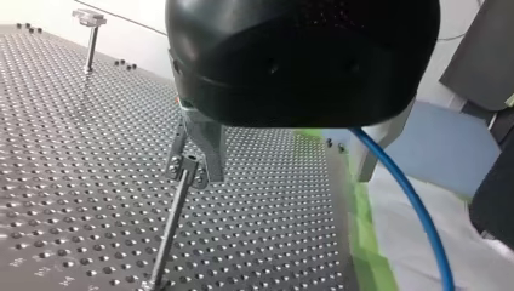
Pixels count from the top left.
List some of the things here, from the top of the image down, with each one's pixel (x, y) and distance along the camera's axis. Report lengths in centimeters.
- metal post: [90, 18]; 67.0 cm
- metal rod: [93, 35]; 72.0 cm
- metal rod: [171, 226]; 27.8 cm

